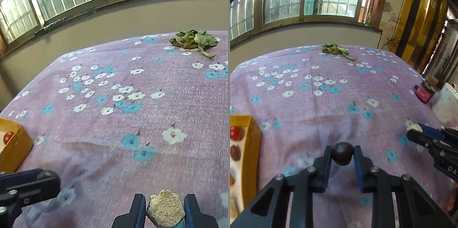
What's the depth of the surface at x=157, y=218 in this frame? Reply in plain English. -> Around 9.5 cm.
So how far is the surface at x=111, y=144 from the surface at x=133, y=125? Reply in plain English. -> Around 3.8 cm.
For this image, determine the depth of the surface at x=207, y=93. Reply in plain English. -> About 24.5 cm from the camera.
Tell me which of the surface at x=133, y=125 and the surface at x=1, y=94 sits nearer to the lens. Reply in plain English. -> Pretty sure it's the surface at x=133, y=125.
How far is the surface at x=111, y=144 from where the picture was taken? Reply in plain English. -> Around 23.0 cm.
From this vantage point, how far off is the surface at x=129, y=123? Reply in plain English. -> About 24.8 cm from the camera.
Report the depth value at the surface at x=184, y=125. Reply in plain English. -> About 21.2 cm.
